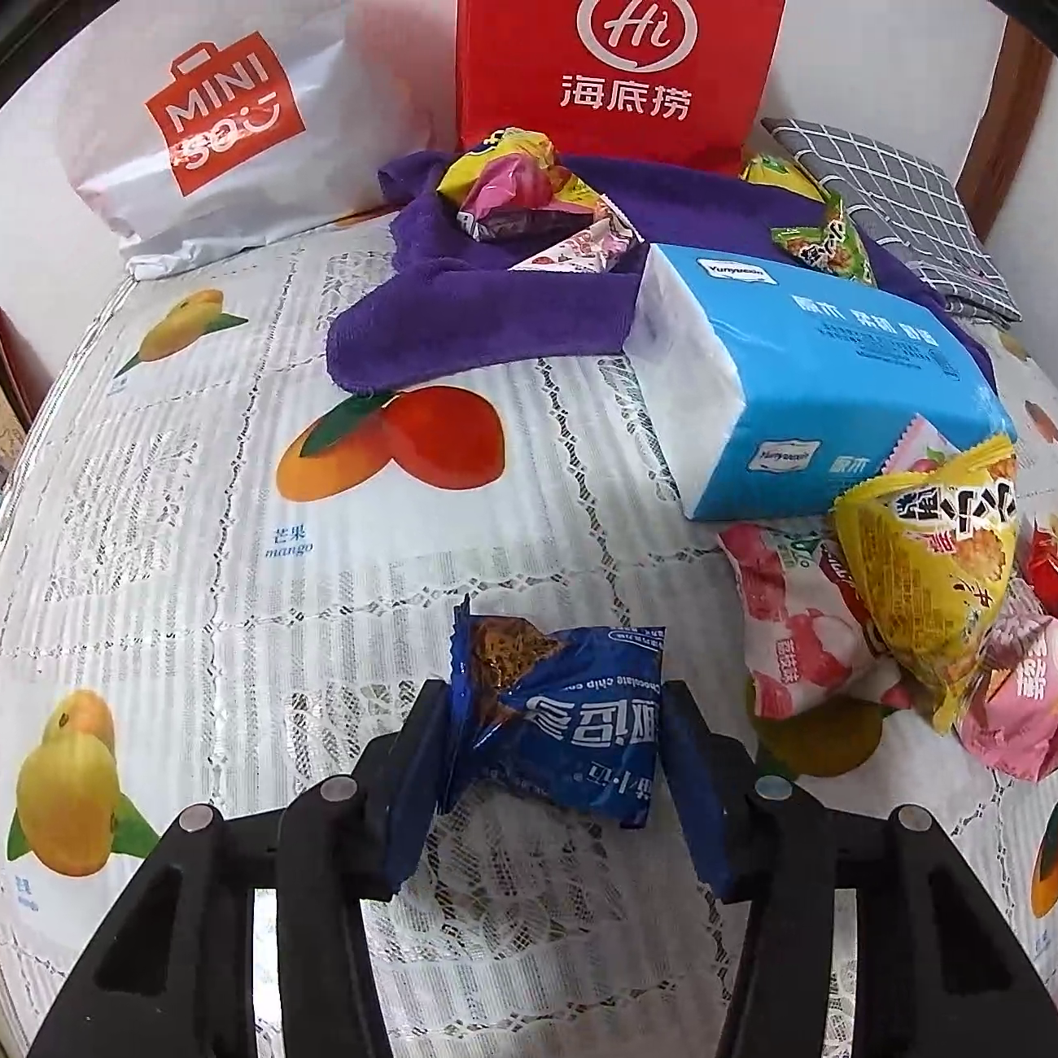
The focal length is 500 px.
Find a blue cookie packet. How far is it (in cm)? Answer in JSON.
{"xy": [555, 718], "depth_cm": 10.8}
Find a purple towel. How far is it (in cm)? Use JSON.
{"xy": [451, 310], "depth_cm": 16.4}
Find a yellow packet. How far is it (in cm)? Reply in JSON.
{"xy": [926, 541], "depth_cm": 10.6}
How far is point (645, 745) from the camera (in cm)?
10.6
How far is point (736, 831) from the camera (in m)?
0.068
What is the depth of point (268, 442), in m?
0.163
